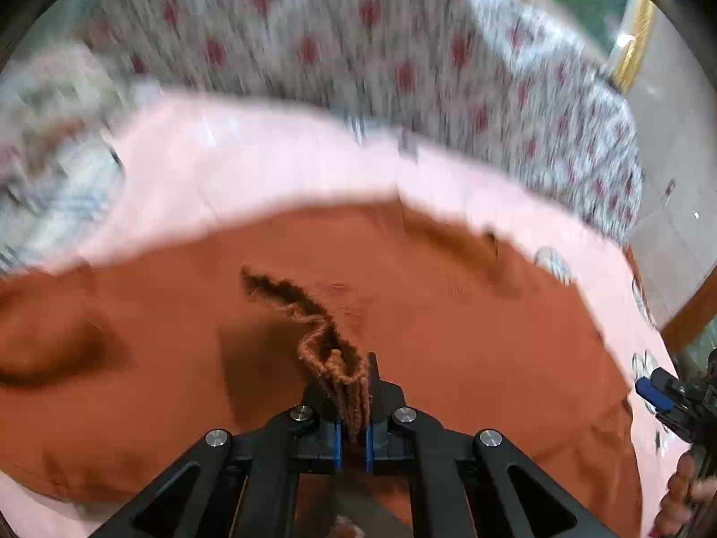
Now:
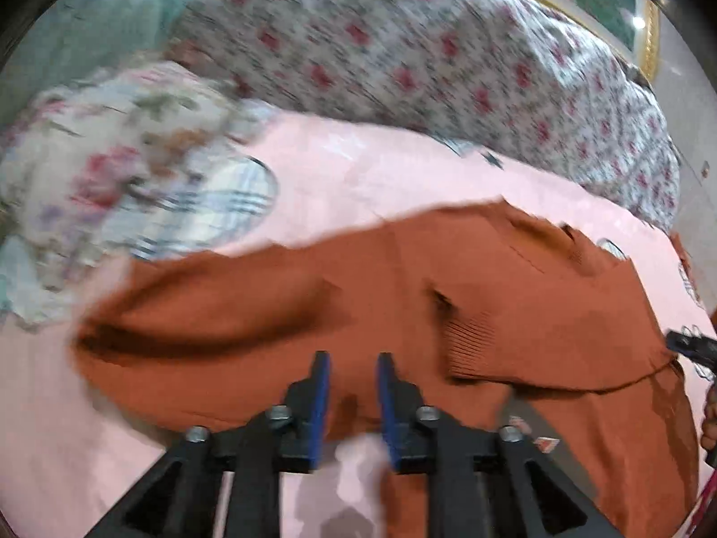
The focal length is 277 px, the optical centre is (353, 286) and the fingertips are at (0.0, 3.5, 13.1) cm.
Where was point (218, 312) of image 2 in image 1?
[22, 342]
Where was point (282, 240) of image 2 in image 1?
[96, 255]
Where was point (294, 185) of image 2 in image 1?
[139, 183]
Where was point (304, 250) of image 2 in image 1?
[117, 269]
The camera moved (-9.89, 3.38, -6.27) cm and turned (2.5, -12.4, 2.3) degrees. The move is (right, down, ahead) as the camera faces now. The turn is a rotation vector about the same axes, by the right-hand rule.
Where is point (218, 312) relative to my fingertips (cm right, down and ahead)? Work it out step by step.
In image 1: (22, 342)
Lens distortion: too large to triangulate
Depth by eye ≈ 16.7 cm
Right of the camera ≈ -8.9 cm
Down from the camera ≈ 1.7 cm
From the fingertips = (right, down, depth) − fingertips = (-8.9, 1.7, 16.7) − (0.0, 3.5, 13.1) = (-8.9, -1.8, 3.6) cm
Between the fingers? no
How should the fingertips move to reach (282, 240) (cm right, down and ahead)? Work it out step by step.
In image 1: (96, 255)
Lens distortion: too large to triangulate
Depth by eye ≈ 26.4 cm
Right of the camera ≈ -7.0 cm
Down from the camera ≈ -4.6 cm
From the fingertips = (right, down, depth) − fingertips = (-7.0, -4.6, 26.4) − (0.0, 3.5, 13.1) = (-7.0, -8.1, 13.3) cm
Between the fingers? no
